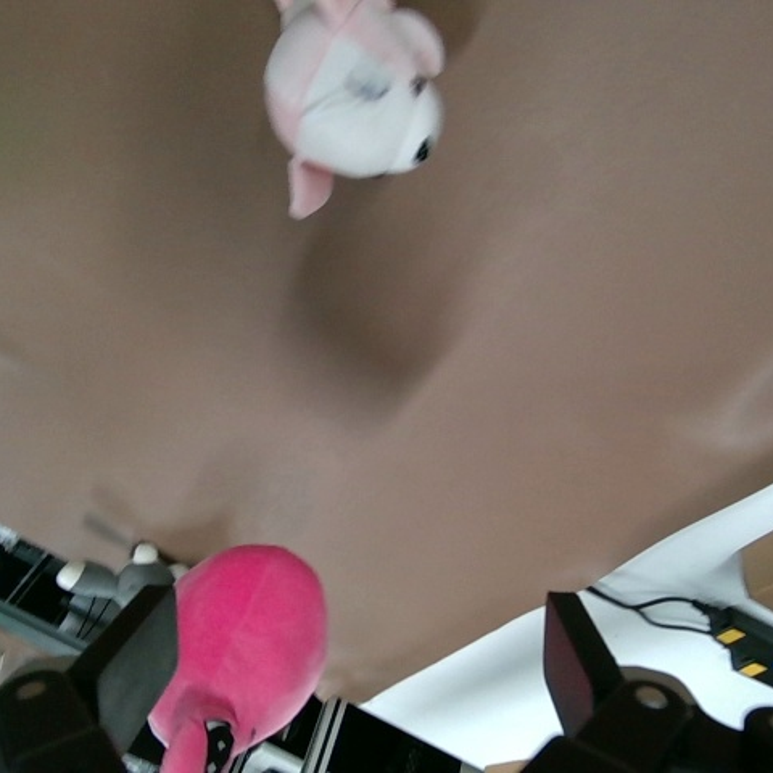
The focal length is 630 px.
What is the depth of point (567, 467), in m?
0.705
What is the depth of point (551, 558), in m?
0.823
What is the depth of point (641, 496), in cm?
70.3
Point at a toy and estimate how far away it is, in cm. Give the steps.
Position in the image: (355, 108)
Opposite edges: (268, 109), (442, 109)
Size in the image = 442 - 268 = 174 px
Physical size ~ 11.3 cm
Depth = focal length * physical size / size in the image = 630 * 11.3 / 174 = 40.9 cm
